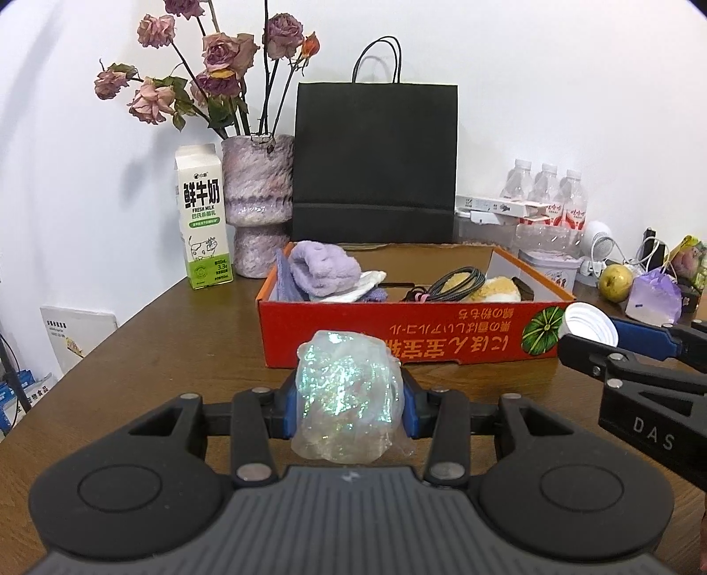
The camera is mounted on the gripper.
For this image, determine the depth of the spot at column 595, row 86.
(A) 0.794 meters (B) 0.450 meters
(B) 0.450 meters
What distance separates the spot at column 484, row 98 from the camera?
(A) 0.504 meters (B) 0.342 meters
(A) 0.504 meters
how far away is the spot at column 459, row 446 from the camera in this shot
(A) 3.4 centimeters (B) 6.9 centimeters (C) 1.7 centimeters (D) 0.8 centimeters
(B) 6.9 centimeters
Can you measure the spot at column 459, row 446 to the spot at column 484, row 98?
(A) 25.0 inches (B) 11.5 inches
(A) 25.0 inches
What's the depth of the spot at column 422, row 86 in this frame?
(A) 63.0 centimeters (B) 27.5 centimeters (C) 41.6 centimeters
(C) 41.6 centimeters
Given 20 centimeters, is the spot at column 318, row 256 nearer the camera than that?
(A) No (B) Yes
(A) No
